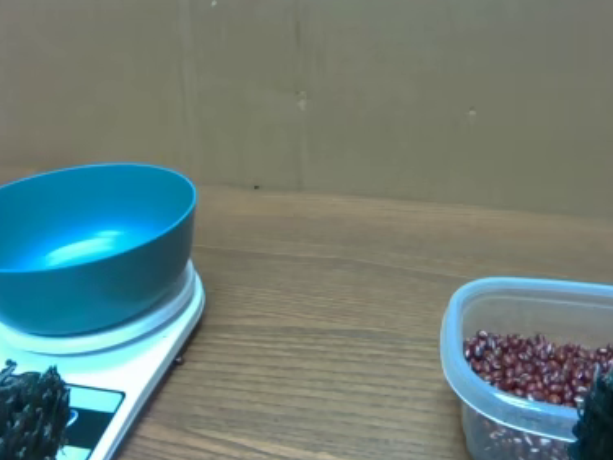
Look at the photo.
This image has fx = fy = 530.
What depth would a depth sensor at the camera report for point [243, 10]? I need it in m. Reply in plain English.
Its depth is about 0.575 metres.
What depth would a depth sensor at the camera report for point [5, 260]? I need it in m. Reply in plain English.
Its depth is about 0.405 metres.
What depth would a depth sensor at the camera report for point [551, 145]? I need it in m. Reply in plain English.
Its depth is about 0.554 metres.
